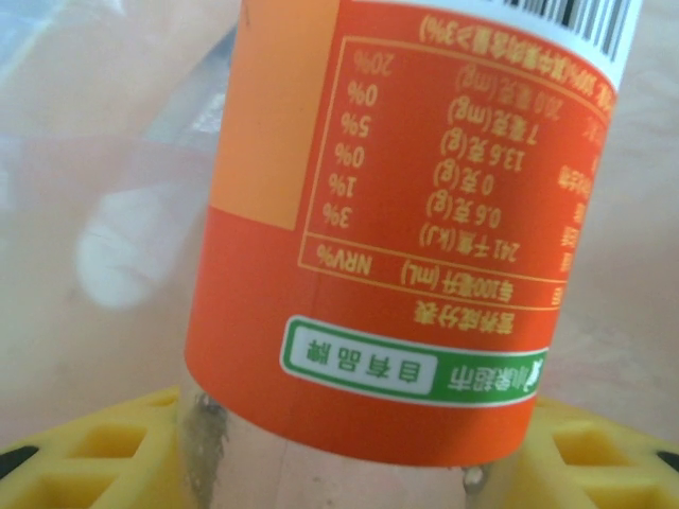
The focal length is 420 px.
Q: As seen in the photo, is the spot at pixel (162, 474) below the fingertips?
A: Yes.
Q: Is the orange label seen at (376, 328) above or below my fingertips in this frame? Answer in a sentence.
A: The orange label seen at (376, 328) appears above the fingertips in the frame.
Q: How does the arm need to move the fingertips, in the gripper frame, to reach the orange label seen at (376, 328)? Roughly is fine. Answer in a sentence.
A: The displacement from the fingertips to the orange label seen at (376, 328) in the end-effector frame is 0 centimetres right, 4 centimetres up and 3 centimetres back.
